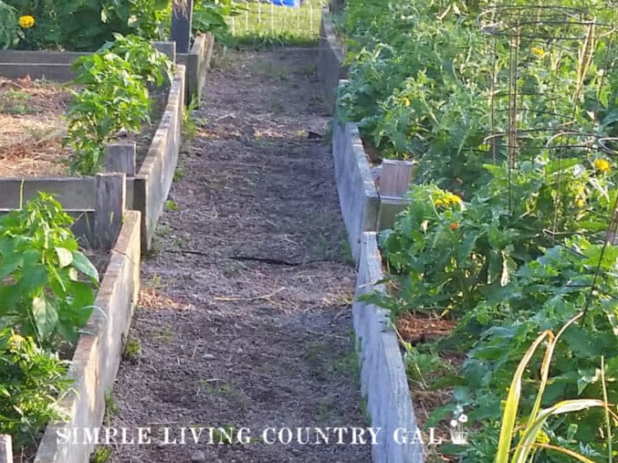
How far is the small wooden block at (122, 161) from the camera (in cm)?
493.0
